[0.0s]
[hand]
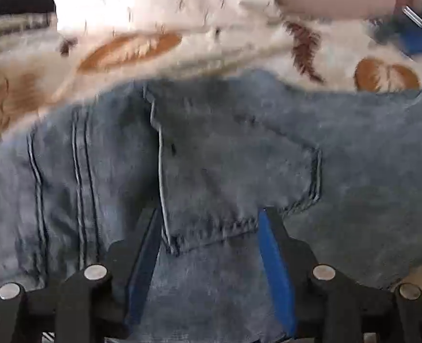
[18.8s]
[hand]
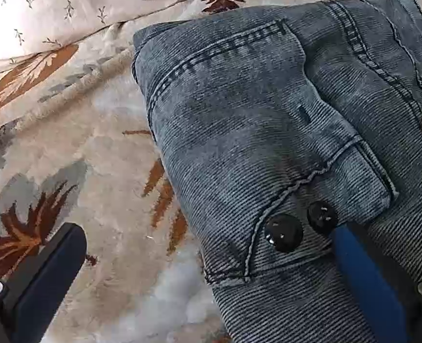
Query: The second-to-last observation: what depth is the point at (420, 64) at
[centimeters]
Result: 38.2 centimeters.
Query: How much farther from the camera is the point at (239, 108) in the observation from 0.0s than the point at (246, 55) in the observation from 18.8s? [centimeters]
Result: 10.1 centimeters.
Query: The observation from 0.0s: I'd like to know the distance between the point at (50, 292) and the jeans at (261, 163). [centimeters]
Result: 15.5 centimeters.
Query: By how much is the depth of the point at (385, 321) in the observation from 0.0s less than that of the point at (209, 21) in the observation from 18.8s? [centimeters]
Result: 9.6 centimeters.
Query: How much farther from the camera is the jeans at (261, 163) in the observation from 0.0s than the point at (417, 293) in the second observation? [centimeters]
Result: 13.5 centimeters.
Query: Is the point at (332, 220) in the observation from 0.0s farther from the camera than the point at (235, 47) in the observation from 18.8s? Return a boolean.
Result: True
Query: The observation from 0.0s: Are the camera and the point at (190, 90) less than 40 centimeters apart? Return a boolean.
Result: True
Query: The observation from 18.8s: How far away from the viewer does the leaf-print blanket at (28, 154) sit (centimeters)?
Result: 22.1 centimeters.
